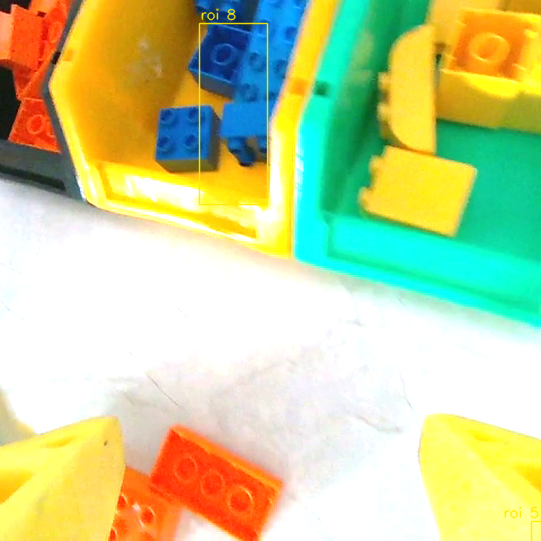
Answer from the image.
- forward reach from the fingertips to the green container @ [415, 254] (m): 0.097
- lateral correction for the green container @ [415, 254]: right
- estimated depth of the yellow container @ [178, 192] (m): 0.213
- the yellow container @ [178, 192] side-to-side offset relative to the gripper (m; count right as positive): -0.043
